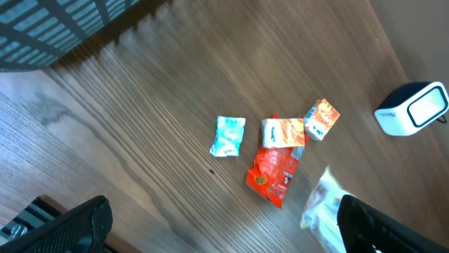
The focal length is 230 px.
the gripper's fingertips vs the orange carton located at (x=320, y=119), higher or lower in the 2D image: lower
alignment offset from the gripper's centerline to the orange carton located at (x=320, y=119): 0.196m to the right / 0.118m down
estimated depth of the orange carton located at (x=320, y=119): 0.467m
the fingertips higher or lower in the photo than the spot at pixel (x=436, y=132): lower
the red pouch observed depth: 0.432m
